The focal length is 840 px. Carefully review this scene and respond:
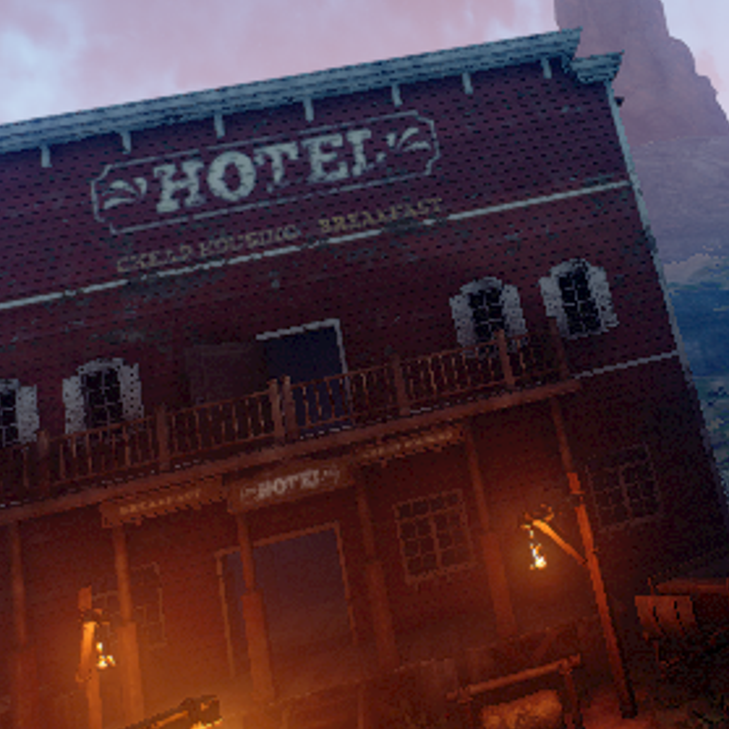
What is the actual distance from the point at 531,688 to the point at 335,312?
8.17 meters

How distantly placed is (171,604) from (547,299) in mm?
9501

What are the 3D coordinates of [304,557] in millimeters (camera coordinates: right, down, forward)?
(-1616, 5864, 29082)

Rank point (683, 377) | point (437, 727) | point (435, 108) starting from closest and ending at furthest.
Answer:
point (437, 727)
point (683, 377)
point (435, 108)

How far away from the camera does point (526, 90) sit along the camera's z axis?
18499mm

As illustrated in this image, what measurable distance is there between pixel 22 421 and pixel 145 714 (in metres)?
6.53

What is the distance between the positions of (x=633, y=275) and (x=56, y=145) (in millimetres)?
13088

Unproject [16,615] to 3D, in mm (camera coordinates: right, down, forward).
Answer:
(-5335, 3785, 15731)

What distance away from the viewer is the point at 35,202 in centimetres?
1936

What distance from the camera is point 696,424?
686 inches

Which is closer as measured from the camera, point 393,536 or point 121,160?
point 393,536

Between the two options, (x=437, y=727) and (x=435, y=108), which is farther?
(x=435, y=108)

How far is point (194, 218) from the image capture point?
19.0 metres

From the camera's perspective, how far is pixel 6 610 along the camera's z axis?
1856cm

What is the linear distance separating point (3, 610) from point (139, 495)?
514 cm

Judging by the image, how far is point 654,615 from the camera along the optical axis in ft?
39.4

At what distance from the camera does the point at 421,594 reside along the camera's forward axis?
58.2ft

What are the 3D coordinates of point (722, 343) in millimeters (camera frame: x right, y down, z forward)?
(23081, -1229, 51467)

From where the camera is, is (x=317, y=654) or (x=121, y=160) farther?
(x=121, y=160)

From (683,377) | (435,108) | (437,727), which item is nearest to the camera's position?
(437,727)

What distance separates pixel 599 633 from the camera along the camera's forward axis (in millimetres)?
14589

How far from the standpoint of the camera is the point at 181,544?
18322 mm

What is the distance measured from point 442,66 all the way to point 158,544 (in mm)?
11634
